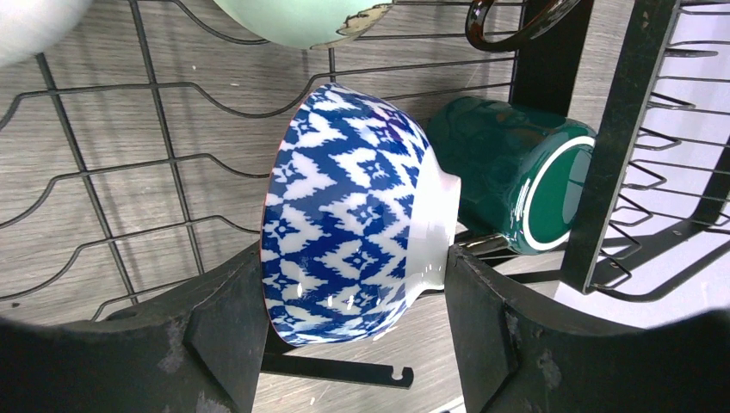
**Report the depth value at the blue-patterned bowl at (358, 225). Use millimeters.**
116 millimeters

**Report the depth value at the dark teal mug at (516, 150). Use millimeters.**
200 millimeters

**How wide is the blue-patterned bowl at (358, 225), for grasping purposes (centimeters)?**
6.7 centimeters

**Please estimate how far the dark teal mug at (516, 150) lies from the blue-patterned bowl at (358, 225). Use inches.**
4.8 inches

